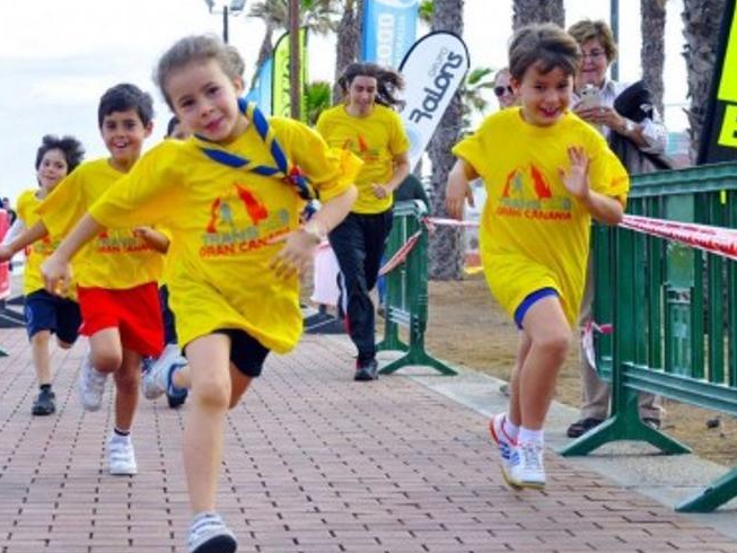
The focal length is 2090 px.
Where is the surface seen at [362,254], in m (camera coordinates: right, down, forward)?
(-0.04, -0.15, 13.96)

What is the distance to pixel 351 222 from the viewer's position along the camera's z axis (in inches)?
547

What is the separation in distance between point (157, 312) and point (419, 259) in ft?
19.2

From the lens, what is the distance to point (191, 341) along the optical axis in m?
6.59

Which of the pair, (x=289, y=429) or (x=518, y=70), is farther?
(x=289, y=429)

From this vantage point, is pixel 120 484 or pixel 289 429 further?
pixel 289 429

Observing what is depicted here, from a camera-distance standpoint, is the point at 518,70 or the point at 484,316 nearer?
the point at 518,70

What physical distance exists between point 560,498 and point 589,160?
1.30m

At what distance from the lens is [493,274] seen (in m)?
8.19

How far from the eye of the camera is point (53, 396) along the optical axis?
37.9ft

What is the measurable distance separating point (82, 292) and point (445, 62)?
11.2 meters

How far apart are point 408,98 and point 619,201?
469 inches

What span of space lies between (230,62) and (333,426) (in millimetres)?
4225

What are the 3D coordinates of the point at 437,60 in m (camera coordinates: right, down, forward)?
(0.66, -2.08, 20.12)

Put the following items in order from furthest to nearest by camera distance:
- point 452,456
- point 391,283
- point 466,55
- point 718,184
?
point 466,55 → point 391,283 → point 452,456 → point 718,184

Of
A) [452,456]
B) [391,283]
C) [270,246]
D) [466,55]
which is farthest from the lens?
[466,55]

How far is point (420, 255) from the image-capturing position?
1513cm

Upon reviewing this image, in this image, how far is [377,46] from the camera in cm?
2280

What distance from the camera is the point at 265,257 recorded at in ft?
21.8

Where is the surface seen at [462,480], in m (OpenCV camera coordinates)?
(0.38, 0.82, 8.42)

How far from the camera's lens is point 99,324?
9.17 meters

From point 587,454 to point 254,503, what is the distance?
6.81 ft

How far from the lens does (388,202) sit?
13.9 m
